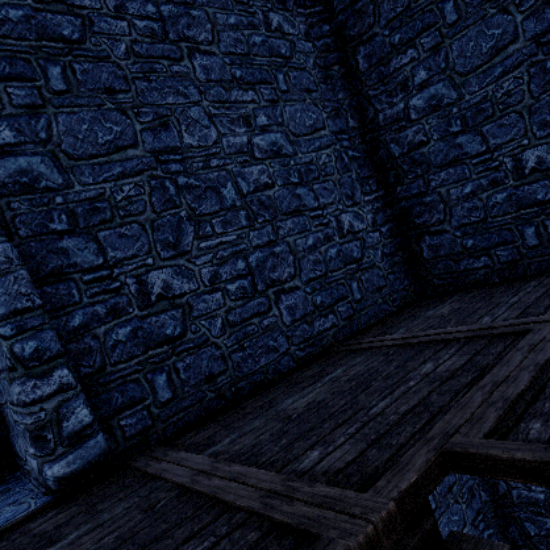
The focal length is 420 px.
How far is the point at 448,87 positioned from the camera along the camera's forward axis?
6.82 m

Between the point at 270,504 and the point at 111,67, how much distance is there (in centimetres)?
492

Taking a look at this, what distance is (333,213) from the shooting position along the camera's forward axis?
6.85 m

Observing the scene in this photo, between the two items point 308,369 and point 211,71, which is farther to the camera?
point 211,71

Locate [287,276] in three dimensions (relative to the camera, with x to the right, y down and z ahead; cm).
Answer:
(16, 3, 592)

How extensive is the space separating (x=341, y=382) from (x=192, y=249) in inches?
90.6

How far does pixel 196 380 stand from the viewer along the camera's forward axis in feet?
15.5

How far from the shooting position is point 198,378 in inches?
186

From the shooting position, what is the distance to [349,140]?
7.56m

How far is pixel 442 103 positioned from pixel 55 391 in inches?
269

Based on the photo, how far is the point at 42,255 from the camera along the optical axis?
3.99m

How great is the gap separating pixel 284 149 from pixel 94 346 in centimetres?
404

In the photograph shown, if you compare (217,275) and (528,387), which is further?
(217,275)

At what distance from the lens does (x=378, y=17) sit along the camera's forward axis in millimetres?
7330

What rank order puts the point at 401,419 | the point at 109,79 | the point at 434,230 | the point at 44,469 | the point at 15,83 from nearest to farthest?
the point at 401,419 < the point at 44,469 < the point at 15,83 < the point at 109,79 < the point at 434,230

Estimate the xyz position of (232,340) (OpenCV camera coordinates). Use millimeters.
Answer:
(-536, 798, 5127)

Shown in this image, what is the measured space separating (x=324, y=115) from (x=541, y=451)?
632 centimetres

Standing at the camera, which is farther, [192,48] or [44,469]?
[192,48]

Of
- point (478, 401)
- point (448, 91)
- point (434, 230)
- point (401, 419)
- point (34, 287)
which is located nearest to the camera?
point (478, 401)

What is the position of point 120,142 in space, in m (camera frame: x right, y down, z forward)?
(-1.79, -1.52, 4.77)

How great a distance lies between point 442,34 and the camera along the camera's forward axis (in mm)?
6686

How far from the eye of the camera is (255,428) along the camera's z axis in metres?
3.83

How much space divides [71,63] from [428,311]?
572cm
